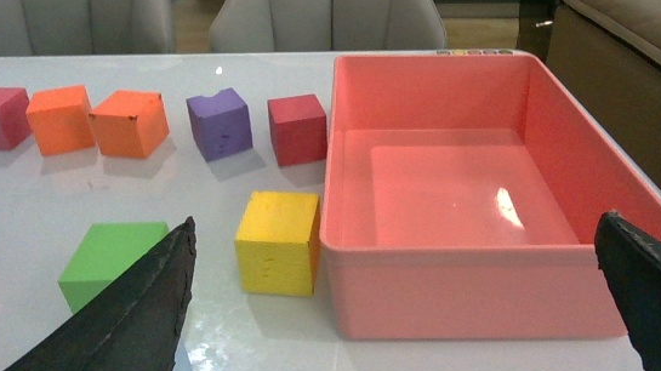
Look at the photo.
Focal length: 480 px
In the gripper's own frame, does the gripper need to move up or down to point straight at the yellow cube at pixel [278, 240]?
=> To aim directly at the yellow cube at pixel [278, 240], the end effector must shift, in its own frame, down.
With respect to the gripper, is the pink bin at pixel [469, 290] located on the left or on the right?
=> Pretty sure it's right.
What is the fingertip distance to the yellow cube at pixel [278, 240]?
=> 11.4 in away.
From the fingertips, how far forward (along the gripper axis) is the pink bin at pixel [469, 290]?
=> Approximately 6.0 in.
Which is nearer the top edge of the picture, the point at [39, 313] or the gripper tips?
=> The gripper tips are nearer the top of the picture than the point at [39, 313].
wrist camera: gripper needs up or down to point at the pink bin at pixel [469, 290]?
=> Head down to aim at the pink bin at pixel [469, 290].
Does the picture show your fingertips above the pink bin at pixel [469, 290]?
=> Yes.
